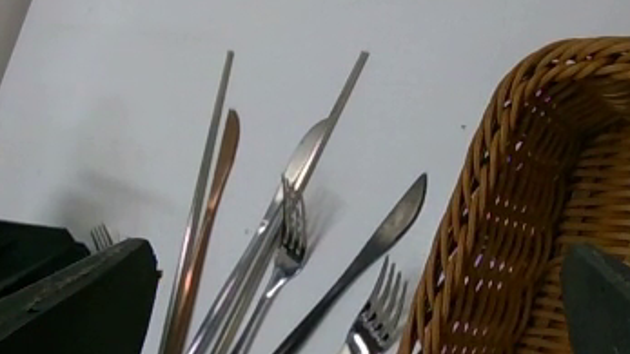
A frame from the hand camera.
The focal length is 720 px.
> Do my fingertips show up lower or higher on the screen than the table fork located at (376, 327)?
higher
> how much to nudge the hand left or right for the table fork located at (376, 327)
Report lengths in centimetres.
right by 0.2 cm
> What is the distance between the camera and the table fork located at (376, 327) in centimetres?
36.8 cm
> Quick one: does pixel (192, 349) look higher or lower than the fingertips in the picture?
lower
